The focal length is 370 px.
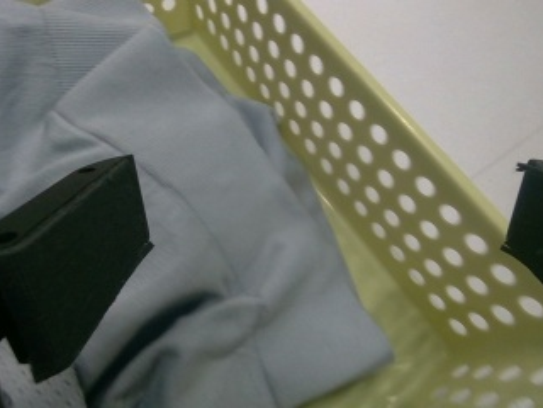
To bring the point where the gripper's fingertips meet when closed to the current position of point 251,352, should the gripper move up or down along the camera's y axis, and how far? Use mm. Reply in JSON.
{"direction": "down", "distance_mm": 65}

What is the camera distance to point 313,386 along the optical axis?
153 mm

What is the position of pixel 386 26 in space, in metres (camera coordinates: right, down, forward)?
(0.095, -0.146, 0.296)

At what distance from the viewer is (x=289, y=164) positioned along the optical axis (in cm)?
20.4

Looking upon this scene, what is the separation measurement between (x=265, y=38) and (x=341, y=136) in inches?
2.67

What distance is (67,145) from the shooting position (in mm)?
151

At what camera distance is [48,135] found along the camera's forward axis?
0.155 meters

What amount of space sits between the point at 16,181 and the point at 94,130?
0.034 metres

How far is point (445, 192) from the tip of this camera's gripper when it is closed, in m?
0.065

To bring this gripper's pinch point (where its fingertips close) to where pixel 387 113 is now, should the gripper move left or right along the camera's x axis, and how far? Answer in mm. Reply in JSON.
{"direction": "right", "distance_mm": 34}

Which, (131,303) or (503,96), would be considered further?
(503,96)

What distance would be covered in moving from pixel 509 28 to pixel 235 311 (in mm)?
355

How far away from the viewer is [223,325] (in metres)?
0.136

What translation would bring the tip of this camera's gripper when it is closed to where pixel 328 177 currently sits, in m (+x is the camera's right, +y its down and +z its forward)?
(0.018, -0.010, 0.097)

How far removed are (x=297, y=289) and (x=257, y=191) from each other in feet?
0.157

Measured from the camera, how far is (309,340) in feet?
0.523

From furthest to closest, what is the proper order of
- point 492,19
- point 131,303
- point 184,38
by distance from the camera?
point 492,19, point 184,38, point 131,303

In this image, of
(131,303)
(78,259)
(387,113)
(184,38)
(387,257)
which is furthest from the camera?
(184,38)

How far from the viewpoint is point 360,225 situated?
0.199 metres

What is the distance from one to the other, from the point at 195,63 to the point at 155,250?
5.20 inches

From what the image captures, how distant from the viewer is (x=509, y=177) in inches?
9.51

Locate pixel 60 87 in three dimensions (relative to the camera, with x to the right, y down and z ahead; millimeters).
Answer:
(-90, -50, 165)

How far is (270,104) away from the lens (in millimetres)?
219

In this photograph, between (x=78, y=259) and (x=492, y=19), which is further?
(x=492, y=19)

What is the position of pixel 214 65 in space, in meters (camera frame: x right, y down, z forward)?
(-0.037, -0.092, 0.248)

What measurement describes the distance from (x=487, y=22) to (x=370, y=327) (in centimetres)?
30.8

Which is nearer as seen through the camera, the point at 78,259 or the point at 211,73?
the point at 78,259
